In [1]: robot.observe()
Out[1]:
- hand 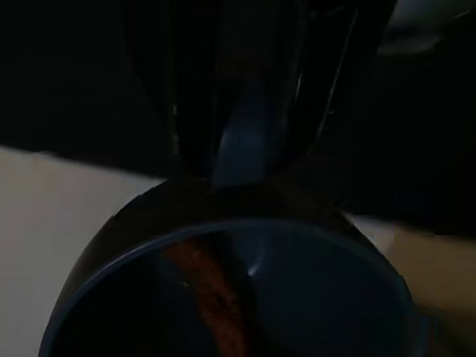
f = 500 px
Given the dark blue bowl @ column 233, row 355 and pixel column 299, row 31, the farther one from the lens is the dark blue bowl @ column 233, row 355.
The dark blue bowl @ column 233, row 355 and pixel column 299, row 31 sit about 131 millimeters from each other.
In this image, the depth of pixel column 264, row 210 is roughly 97 millimeters.
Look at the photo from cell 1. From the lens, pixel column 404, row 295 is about 122 millimeters away.
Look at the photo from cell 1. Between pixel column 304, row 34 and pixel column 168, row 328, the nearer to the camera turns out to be pixel column 304, row 34.
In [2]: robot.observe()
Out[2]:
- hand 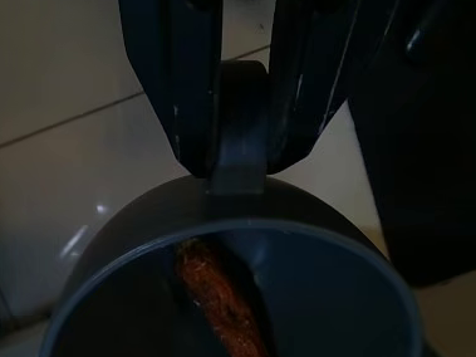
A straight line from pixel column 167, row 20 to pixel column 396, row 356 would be 113 millimeters long.
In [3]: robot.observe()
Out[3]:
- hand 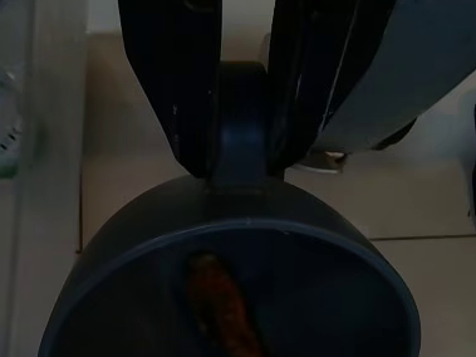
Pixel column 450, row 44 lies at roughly 141 millimeters from the camera.
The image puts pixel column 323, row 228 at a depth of 103 millimeters.
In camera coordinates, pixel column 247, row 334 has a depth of 163 millimeters.
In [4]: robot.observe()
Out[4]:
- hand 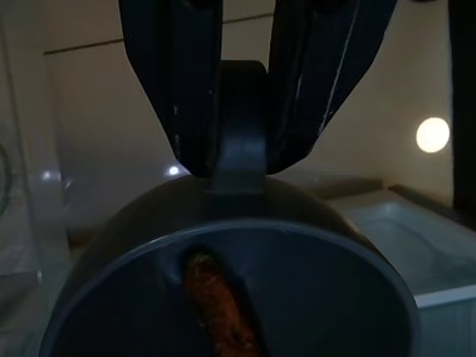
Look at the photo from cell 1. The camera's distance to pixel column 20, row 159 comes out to 660 millimeters.
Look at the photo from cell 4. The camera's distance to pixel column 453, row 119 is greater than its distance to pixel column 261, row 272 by 593 millimeters.
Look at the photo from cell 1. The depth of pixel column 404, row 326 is 133 millimeters.
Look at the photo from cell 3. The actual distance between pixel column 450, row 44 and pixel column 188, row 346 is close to 129 millimeters.
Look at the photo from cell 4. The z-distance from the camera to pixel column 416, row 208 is 603 millimeters.
